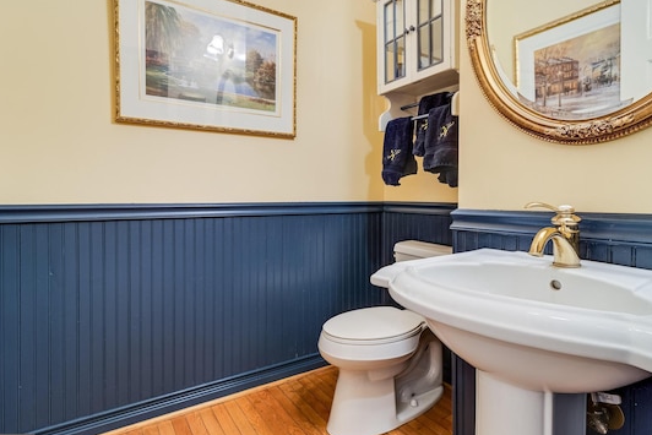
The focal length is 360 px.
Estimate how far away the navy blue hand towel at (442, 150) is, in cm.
145.4
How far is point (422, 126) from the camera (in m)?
1.611
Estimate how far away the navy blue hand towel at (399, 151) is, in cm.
175.7
